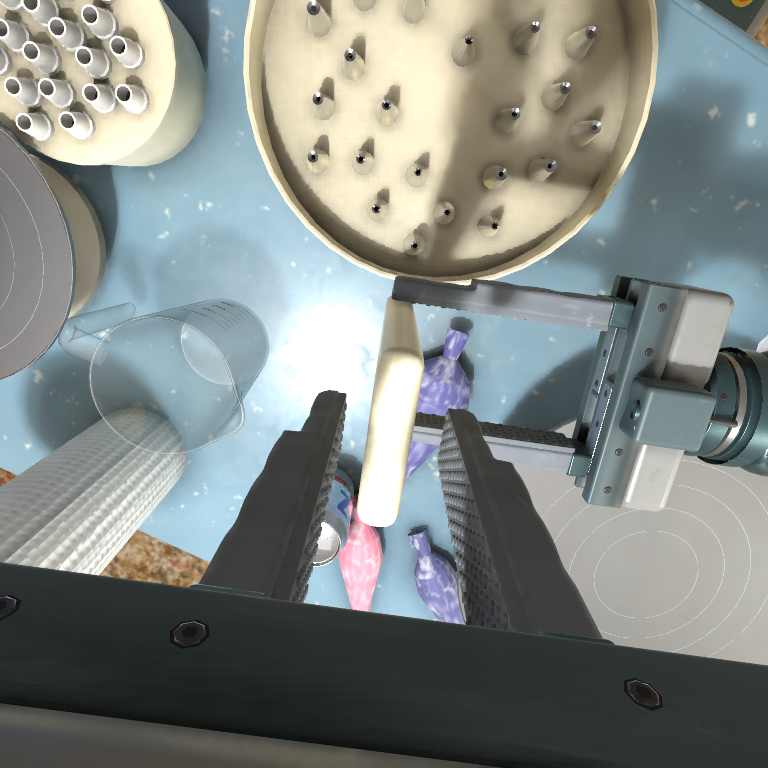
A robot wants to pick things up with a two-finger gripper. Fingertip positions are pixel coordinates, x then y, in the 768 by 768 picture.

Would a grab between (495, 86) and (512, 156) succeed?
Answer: Yes

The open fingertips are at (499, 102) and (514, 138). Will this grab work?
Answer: Yes

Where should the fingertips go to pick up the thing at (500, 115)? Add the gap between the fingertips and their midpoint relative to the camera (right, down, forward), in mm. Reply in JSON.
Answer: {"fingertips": [[484, 130], [526, 113]], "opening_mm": 34, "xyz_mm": [97, -208, 419]}

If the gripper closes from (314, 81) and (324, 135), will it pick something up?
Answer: Yes

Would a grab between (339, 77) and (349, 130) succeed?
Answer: No

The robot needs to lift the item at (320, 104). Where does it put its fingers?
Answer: [[304, 123], [343, 95]]

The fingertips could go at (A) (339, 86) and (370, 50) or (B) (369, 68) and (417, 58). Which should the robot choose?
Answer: A

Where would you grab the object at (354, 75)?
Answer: [[331, 75], [377, 60]]

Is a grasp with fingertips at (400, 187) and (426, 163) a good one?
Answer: Yes

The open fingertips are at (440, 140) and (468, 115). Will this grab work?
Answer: No

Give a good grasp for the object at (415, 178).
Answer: [[400, 192], [430, 162]]

